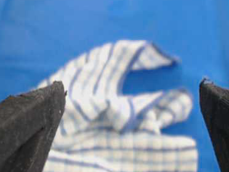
the depth at the towel at column 120, row 142 in inches?
15.3 inches
Judging from the image, how far is pixel column 66, row 160 from the towel at column 120, row 142 in inches?
2.2 inches
What's the distance from my viewpoint to pixel column 11, row 15 in inches?
20.3 inches
Tell me which of pixel column 127, row 74 and pixel column 0, row 9 sits nearer to the lens.
pixel column 127, row 74
Pixel column 66, row 160 — depth in inches?
15.0 inches
Tell me which of pixel column 125, row 70 and pixel column 1, row 137 is more distant from the lens.
pixel column 125, row 70
Tell me if pixel column 85, row 60 is nearer to the camera than 25 inches. Return a boolean.
true
So how far is pixel column 127, row 74 from pixel column 11, row 15 in inches?
7.2 inches
